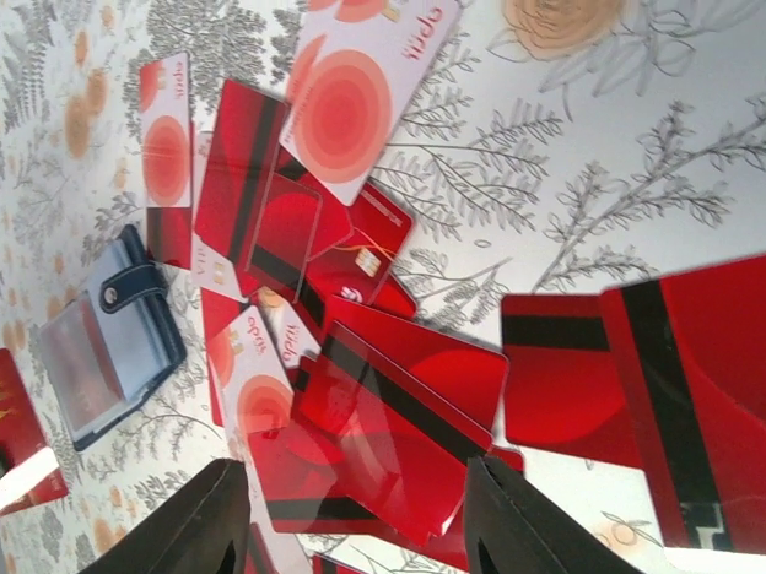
Does the red vip card seen at [568, 417] fall inside the right half of the frame?
(A) no
(B) yes
B
Scanning sideways across the image, starting from which edge, right or left, would the red vip card seen at [568, 417] turn up later?
(A) right
(B) left
B
